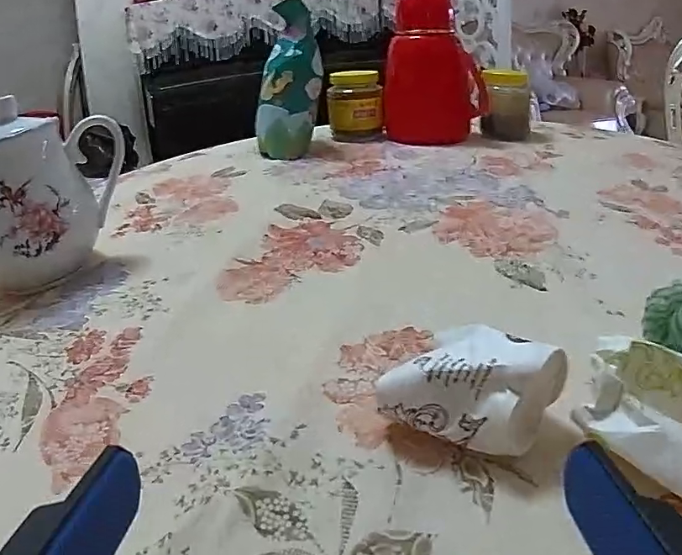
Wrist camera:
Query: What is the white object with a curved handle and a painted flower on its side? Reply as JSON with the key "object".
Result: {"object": "teapot"}
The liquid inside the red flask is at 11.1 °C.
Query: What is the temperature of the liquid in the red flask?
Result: 11.1 °C
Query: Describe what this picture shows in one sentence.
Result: A table with a floral cloth holds a white teapot, crumpled printed wrappers, a red jug-like flask, two yellow-lidded jars and a green patterned bottle-shaped item, with ornate furniture behind.
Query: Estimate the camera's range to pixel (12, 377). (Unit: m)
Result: 0.289 meters
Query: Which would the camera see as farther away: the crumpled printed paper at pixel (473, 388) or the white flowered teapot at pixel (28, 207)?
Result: the white flowered teapot
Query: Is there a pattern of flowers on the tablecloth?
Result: Yes, the tablecloth is printed with flowers.
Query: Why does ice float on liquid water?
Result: Ice floats because it is less dense than liquid water.
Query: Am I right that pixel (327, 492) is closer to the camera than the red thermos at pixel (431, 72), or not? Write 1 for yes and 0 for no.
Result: 1
